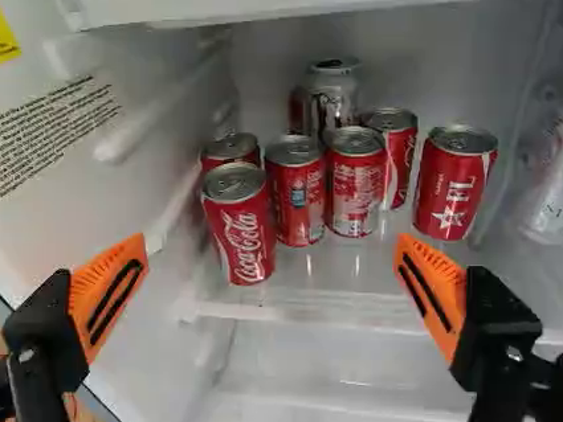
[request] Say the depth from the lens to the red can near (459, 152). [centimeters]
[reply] 26.5
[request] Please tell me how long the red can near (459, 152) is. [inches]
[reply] 4.2
